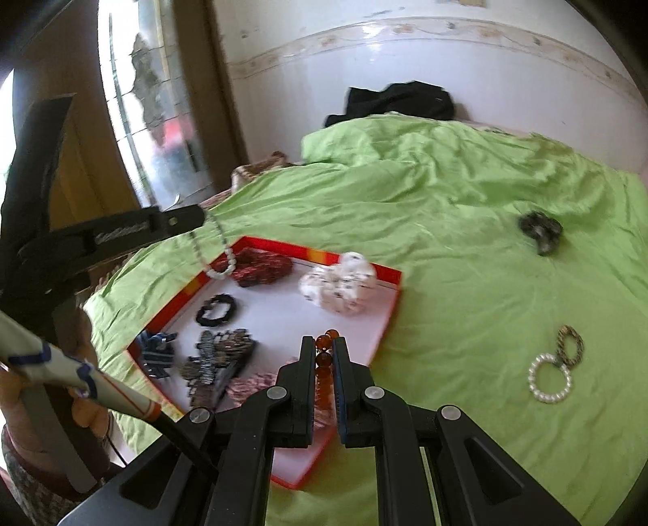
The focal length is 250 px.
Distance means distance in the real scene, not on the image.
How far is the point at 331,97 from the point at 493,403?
1.058m

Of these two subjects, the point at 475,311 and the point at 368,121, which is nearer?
the point at 475,311

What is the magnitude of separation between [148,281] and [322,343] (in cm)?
42.0

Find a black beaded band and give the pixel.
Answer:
(216,309)

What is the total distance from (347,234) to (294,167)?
13.22 inches

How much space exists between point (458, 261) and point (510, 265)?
9.7 centimetres

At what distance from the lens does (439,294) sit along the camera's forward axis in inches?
11.66

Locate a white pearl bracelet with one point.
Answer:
[548, 378]

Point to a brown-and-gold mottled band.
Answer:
(571, 344)

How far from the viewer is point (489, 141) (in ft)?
1.331

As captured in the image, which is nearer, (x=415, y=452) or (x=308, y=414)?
(x=415, y=452)

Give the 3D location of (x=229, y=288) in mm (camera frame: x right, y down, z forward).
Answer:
(-131, 13, 346)

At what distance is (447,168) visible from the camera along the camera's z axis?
468 millimetres

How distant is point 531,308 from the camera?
0.805 feet

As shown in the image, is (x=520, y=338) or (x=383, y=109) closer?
(x=520, y=338)

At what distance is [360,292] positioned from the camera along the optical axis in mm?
265

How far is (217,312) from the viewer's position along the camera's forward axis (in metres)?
0.311

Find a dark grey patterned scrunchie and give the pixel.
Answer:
(541, 232)

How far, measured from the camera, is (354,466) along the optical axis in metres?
0.161

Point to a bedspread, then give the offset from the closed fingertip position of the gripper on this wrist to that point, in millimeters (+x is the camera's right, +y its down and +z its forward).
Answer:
(465, 283), offset (201, -31, 174)

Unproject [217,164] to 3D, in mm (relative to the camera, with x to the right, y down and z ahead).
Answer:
(-487, -551, 1023)

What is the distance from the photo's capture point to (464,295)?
289mm

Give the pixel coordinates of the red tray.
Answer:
(384,318)
